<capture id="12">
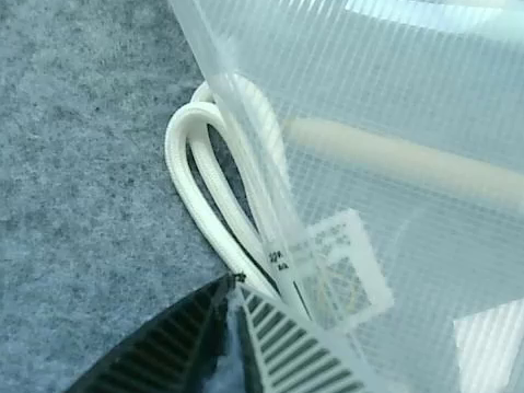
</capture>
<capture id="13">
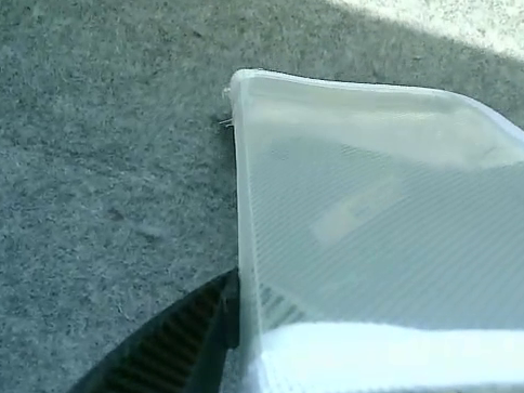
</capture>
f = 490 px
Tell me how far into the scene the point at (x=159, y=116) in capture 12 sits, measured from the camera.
14.4 cm
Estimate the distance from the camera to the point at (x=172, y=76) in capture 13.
29.5 cm
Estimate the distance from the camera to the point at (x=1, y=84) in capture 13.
29.1 cm
